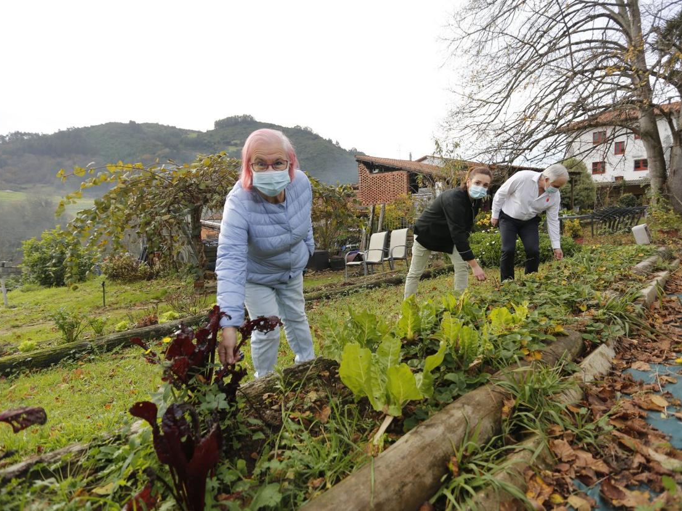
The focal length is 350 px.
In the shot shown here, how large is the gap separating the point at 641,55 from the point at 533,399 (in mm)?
11339

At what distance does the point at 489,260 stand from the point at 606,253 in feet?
8.75

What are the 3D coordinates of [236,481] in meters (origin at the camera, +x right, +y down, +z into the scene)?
(-0.38, 0.83, 1.29)

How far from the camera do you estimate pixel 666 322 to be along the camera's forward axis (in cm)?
290

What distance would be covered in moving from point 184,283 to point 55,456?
677cm

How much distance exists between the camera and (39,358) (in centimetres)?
416

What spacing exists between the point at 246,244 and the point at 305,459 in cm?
123

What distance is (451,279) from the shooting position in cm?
702

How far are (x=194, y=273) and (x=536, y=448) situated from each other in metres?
7.32

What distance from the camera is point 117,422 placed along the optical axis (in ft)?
7.59

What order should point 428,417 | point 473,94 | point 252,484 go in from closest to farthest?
1. point 252,484
2. point 428,417
3. point 473,94

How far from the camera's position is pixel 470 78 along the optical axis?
10.1 metres

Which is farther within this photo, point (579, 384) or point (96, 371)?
point (96, 371)

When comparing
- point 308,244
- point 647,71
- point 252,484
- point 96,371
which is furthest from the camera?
point 647,71

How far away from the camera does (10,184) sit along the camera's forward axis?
4449 centimetres

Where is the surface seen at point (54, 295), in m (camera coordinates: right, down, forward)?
(-7.72, 1.08, 9.60)

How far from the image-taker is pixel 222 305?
187 centimetres

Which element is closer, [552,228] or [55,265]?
[552,228]

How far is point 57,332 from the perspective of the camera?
5.61 m

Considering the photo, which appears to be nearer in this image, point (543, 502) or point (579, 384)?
point (543, 502)

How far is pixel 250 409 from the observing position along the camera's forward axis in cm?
173

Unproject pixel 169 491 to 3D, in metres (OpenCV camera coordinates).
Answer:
(-0.55, 0.76, 1.14)

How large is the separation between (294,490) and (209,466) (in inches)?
13.3
